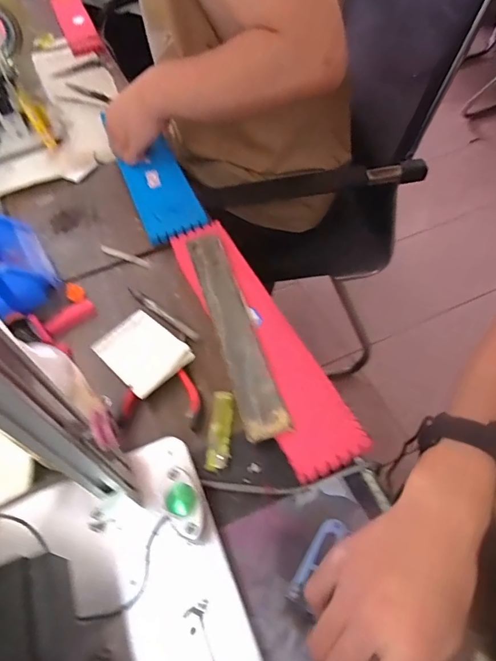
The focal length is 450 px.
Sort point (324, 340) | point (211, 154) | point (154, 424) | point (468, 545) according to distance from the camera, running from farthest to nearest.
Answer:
point (324, 340) > point (211, 154) > point (154, 424) > point (468, 545)

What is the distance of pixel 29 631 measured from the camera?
0.826 feet

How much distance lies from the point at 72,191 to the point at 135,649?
0.59 m

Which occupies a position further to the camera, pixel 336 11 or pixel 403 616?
pixel 336 11

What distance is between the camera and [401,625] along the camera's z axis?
0.854 ft

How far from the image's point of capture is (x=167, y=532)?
37.1 centimetres

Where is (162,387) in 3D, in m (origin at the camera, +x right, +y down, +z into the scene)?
(-0.089, 0.060, 0.468)

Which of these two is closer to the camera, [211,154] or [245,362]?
[245,362]

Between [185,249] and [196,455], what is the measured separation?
26.8 centimetres

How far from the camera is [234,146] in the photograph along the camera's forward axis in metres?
0.74

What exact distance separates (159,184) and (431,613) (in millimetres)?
595

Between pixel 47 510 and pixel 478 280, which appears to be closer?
pixel 47 510

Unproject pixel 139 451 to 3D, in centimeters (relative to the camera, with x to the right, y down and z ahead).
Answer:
(-9.8, 11.0, 41.0)

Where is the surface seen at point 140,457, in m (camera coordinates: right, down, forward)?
(-0.097, 0.114, 0.406)

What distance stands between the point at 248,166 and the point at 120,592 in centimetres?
63.6

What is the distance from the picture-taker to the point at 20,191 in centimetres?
68.2

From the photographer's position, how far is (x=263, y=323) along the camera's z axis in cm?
50.0

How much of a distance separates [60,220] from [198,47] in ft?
1.03

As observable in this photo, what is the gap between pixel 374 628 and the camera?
259 mm

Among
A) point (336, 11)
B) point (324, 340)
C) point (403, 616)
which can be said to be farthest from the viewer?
point (324, 340)

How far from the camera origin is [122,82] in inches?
33.95

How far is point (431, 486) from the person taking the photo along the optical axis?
0.31 meters

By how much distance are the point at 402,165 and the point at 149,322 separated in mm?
475
